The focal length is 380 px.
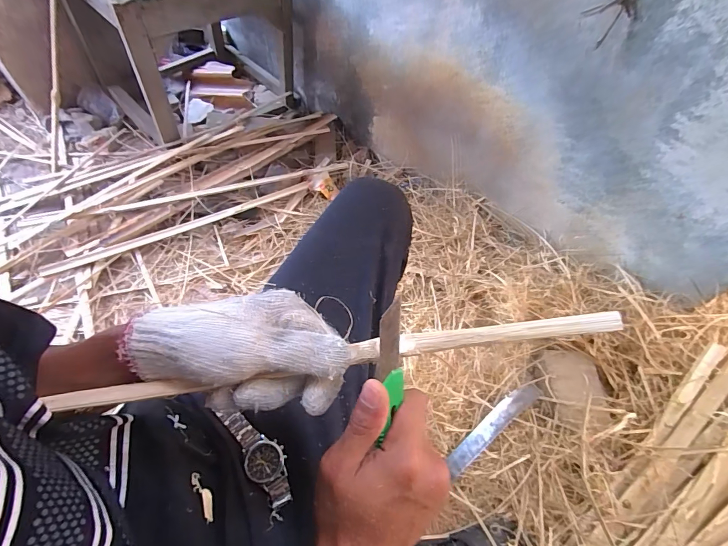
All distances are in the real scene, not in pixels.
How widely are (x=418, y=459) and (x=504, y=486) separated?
0.538 m

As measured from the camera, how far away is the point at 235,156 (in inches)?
44.43

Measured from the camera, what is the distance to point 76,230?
0.940 metres

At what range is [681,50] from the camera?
1.856 ft

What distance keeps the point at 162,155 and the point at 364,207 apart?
89.4cm

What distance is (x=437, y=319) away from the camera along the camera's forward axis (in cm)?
86.0

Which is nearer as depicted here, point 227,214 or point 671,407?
point 671,407

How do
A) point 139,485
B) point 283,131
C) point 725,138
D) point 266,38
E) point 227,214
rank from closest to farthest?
point 139,485, point 725,138, point 227,214, point 283,131, point 266,38

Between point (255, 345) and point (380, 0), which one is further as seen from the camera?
point (380, 0)

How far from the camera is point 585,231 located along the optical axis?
2.810 feet

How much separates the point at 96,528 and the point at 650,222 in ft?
3.096

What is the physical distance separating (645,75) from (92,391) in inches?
33.11

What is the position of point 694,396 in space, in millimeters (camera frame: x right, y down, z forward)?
(596, 223, 678)

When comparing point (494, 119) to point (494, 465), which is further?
point (494, 119)

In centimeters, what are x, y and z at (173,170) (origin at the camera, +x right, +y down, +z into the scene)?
(-54.4, -29.3, 107.4)

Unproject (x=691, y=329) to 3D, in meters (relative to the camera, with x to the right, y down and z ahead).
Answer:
(0.632, 0.109, 0.726)

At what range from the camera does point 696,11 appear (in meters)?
0.531

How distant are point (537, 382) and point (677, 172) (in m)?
0.453

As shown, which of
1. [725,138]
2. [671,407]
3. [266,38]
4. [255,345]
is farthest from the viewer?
[266,38]

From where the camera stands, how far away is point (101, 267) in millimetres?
884

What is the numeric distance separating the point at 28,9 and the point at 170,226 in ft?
2.415

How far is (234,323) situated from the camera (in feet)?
0.768

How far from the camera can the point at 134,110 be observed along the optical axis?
123.2 centimetres
